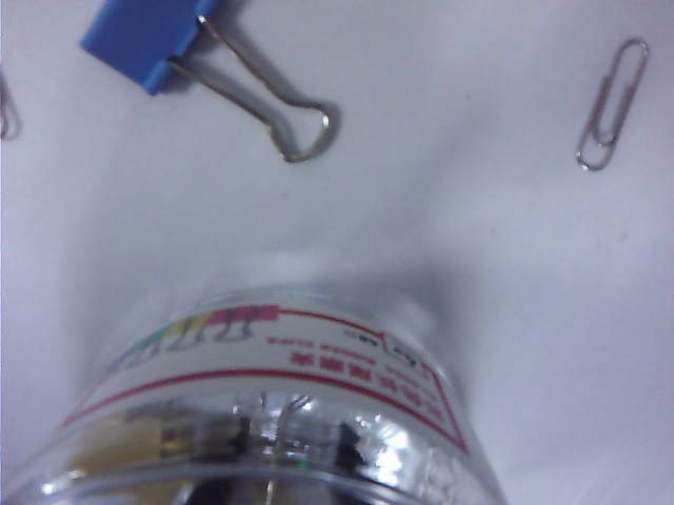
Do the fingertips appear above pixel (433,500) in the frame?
yes
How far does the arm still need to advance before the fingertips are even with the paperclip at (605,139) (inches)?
around 1.7 inches
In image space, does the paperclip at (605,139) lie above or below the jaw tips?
above
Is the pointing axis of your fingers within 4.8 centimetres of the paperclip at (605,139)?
no
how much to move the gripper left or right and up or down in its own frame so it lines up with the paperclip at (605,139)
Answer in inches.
right: 2.6 inches; up: 1.9 inches
